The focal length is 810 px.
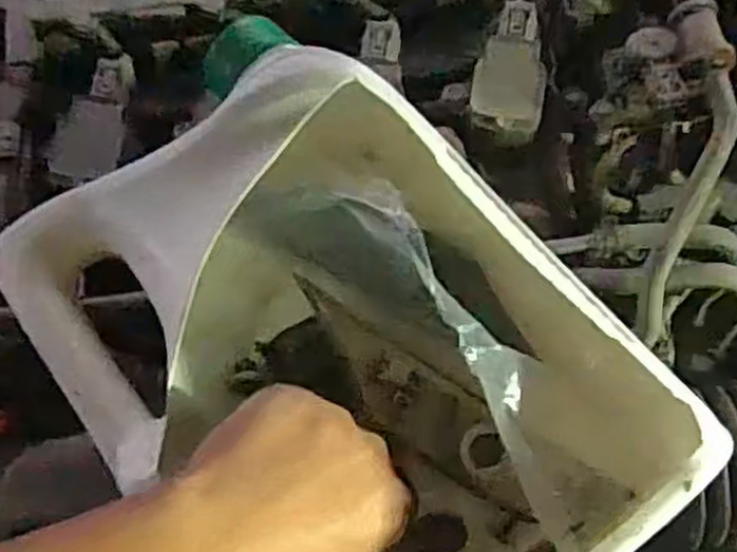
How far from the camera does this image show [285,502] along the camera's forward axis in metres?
0.278

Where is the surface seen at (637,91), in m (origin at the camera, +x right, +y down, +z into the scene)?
(0.155, -0.106, 0.468)

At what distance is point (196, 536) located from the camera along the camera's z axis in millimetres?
251

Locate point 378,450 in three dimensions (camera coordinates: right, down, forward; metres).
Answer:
(0.004, 0.071, 0.325)

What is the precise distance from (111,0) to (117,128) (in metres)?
0.086

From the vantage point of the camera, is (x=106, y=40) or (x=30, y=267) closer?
(x=30, y=267)

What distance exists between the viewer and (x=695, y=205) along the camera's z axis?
1.357ft

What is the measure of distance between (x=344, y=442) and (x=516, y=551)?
0.129 metres

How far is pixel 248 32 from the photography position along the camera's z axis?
409mm

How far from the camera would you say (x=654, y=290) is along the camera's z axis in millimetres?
407

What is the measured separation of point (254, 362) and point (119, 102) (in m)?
0.175

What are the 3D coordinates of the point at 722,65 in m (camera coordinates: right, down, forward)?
(0.193, -0.114, 0.440)

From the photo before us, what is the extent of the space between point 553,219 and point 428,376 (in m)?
0.148

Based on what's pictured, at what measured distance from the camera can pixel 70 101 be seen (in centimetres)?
48.2

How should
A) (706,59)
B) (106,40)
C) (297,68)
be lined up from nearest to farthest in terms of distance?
(297,68) → (706,59) → (106,40)

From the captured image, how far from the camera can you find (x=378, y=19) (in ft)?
1.648

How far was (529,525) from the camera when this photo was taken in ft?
1.276

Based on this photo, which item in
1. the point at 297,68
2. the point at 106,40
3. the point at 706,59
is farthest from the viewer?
the point at 106,40

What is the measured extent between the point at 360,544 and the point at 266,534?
44mm

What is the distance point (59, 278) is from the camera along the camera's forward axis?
1.300 feet

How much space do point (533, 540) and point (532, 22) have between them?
11.37 inches

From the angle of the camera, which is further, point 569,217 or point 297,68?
point 569,217

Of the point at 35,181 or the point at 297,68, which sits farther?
the point at 35,181
